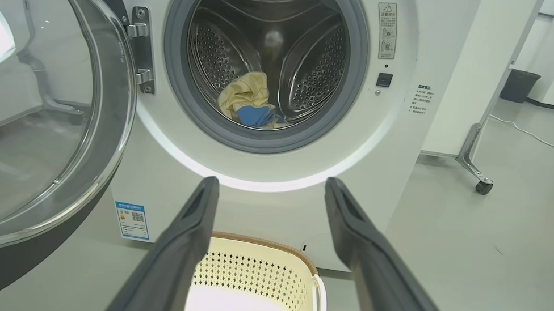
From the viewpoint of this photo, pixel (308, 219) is 56.9 centimetres away.
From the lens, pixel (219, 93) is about 60.1 centimetres away.
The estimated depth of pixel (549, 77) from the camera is 292.9 centimetres.
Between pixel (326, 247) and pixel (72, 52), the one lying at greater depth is pixel (326, 247).
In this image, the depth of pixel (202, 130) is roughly 50.3 centimetres.
